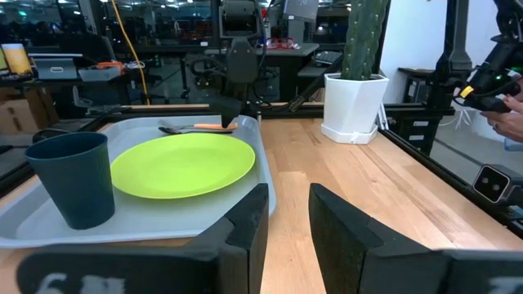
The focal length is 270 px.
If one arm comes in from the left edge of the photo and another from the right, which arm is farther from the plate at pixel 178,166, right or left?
right
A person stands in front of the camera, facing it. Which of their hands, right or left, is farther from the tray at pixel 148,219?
left
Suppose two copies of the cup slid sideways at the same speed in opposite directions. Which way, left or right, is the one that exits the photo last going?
right
